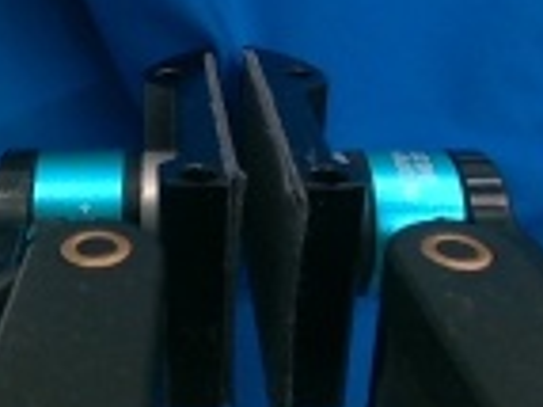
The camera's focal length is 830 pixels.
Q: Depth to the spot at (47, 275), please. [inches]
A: 2.7
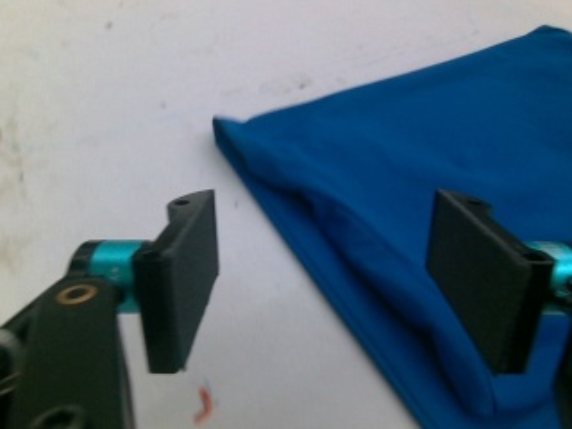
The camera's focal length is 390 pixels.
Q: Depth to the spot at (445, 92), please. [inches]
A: 11.3
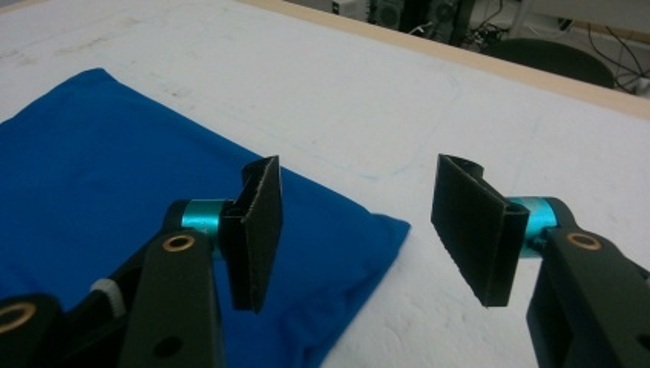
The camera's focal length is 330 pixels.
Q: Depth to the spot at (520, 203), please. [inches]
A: 3.3
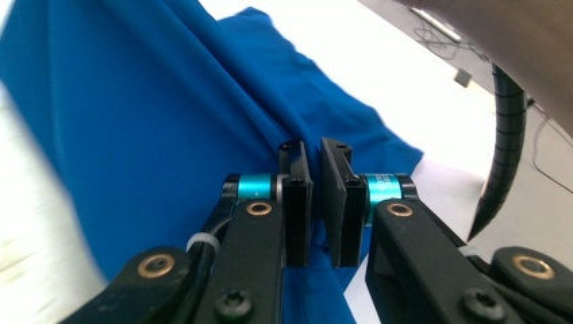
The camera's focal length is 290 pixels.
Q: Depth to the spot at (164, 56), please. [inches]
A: 5.8
